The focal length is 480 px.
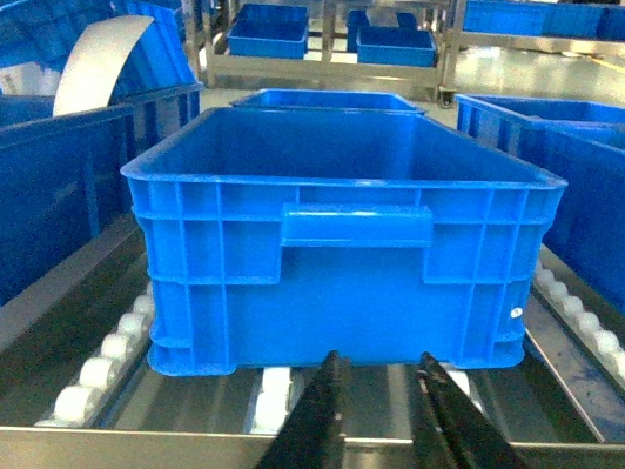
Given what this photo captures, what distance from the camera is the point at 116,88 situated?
0.742 meters

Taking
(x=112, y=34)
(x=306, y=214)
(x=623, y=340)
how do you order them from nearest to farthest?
(x=306, y=214), (x=623, y=340), (x=112, y=34)

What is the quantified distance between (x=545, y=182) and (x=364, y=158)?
1.380ft

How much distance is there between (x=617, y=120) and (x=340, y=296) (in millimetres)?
958

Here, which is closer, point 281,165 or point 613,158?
point 613,158

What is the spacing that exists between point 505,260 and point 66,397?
1.123 feet

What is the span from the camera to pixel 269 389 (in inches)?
14.68

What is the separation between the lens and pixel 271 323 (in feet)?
1.191

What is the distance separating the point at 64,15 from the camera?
0.709 meters

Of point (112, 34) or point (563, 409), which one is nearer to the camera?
point (563, 409)

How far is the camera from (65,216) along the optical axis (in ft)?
1.803

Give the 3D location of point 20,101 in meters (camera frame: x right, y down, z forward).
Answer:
(-0.416, -0.190, 0.707)

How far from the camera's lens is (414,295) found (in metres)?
0.356

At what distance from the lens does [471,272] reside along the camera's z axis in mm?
349

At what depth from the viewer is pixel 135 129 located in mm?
762

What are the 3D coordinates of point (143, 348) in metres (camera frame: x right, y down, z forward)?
(-0.154, 0.105, 0.442)

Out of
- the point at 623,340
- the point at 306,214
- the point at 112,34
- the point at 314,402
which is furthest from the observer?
the point at 112,34

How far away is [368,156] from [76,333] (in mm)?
467

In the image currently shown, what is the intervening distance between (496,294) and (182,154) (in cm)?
30.8

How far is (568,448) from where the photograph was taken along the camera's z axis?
28.6 cm

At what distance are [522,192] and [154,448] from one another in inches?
11.62

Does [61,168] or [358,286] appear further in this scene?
[61,168]

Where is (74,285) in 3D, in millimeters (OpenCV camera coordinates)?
(-234, 50, 480)
